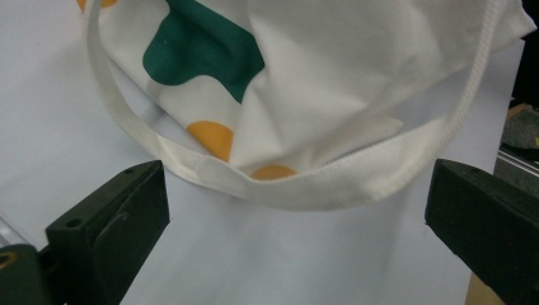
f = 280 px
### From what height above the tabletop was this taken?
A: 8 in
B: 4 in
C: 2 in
A

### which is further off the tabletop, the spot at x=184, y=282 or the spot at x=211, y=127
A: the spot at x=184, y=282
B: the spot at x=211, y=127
B

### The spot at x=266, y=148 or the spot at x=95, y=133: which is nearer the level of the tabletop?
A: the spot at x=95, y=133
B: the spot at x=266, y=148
A

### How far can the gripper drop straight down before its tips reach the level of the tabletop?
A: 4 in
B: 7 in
A

